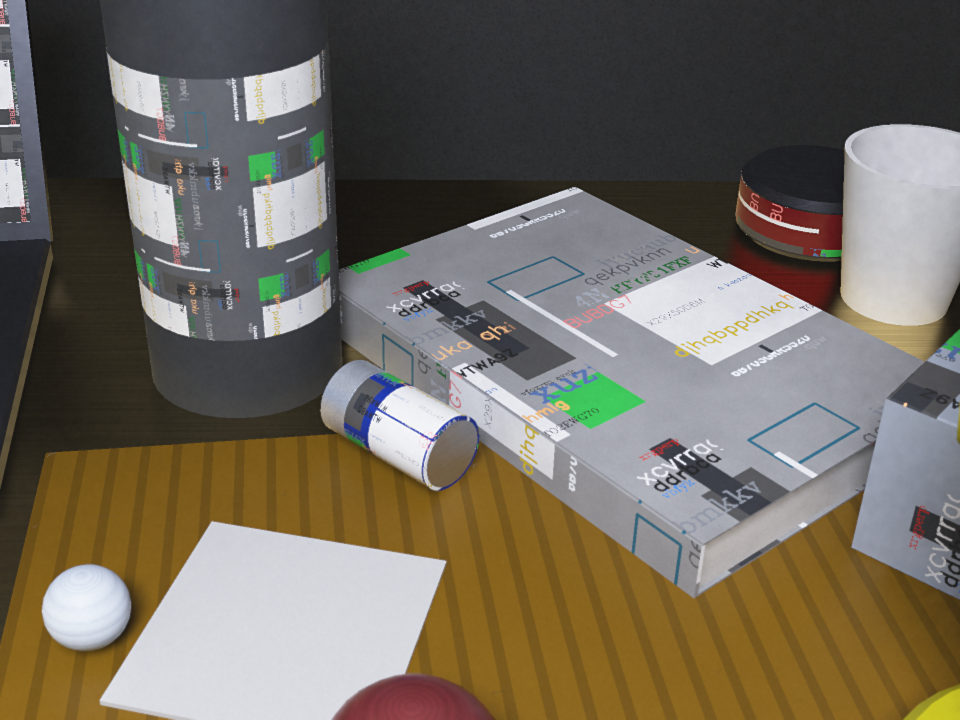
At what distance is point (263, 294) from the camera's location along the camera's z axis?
535 millimetres

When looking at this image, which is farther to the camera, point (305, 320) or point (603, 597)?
point (305, 320)

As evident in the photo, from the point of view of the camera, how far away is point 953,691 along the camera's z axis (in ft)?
1.286

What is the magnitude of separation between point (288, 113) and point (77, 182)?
12.18 inches

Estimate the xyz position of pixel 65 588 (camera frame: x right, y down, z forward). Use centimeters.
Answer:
(-13.9, 7.7, 43.2)

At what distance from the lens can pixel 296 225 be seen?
1.734 feet

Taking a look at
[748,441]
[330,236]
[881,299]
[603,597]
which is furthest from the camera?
[881,299]

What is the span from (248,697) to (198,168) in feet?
0.667

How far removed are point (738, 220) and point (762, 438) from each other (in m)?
0.238

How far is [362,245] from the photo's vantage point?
0.704 meters

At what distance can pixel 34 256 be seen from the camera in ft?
2.167

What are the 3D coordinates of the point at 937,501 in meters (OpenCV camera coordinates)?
(0.165, 0.051, 0.465)

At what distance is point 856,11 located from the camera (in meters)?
0.889

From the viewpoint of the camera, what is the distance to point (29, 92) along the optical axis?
663mm

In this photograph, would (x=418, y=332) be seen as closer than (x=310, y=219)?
No

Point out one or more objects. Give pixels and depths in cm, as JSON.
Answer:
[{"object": "tile", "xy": [275, 628], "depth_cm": 45.4}, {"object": "ball", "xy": [86, 607], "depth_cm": 42.9}]

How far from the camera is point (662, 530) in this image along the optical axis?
1.560 ft

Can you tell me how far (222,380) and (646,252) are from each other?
0.225 metres
